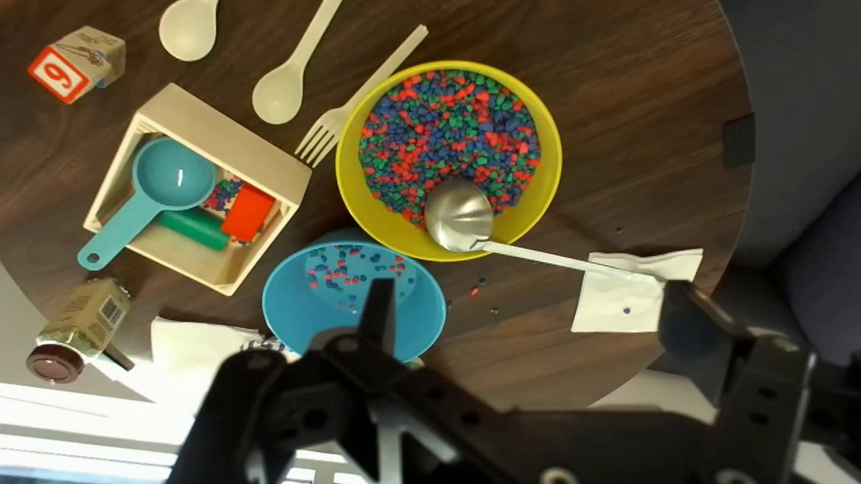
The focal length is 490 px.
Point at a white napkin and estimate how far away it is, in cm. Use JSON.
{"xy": [620, 303], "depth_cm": 55.7}
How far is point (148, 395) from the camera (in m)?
0.66
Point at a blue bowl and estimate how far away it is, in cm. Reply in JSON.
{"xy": [312, 303], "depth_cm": 52.7}
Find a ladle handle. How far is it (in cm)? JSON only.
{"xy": [494, 247], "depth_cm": 41.9}
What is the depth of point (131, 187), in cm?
41.3
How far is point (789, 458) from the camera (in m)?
0.07
